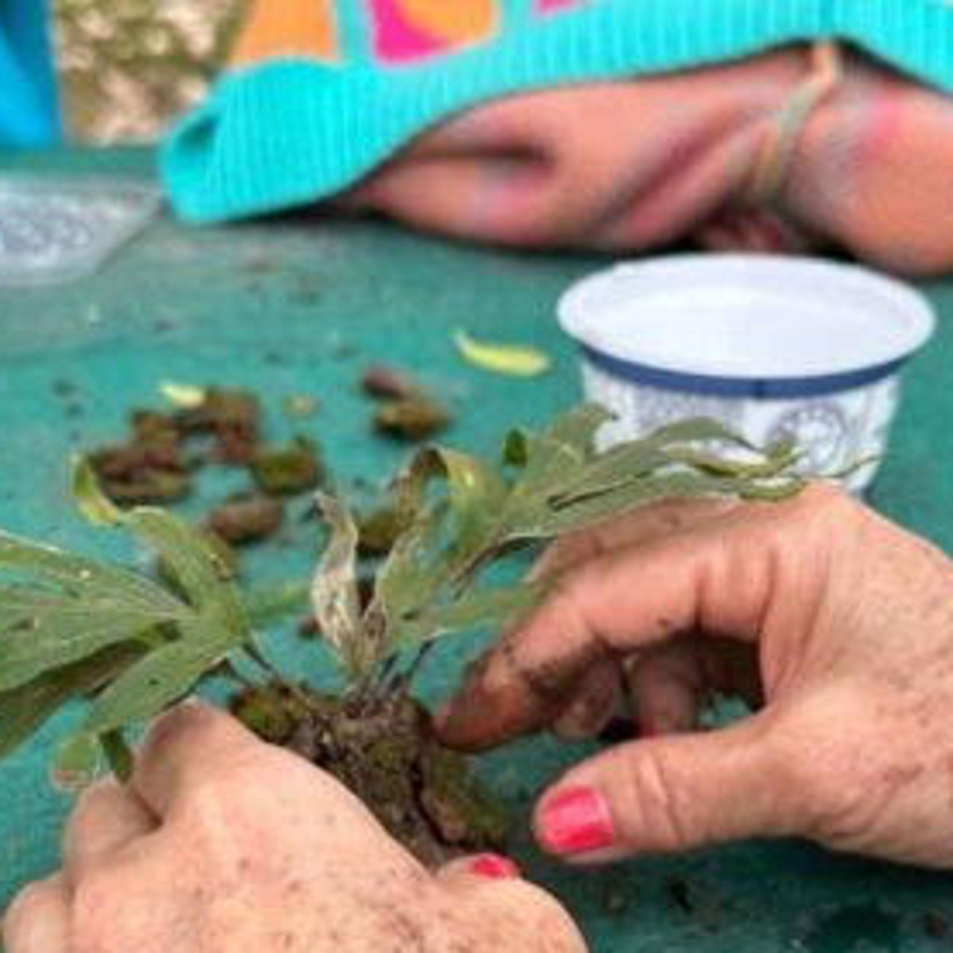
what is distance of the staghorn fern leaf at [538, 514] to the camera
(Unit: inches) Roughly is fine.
24 inches

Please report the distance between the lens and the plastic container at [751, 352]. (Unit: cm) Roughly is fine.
84 centimeters

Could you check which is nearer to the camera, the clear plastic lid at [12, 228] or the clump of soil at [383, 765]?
The clump of soil

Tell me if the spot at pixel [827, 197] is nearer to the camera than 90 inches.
Yes

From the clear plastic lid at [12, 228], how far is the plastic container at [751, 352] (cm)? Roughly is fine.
38 centimeters

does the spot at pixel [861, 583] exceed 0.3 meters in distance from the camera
Yes

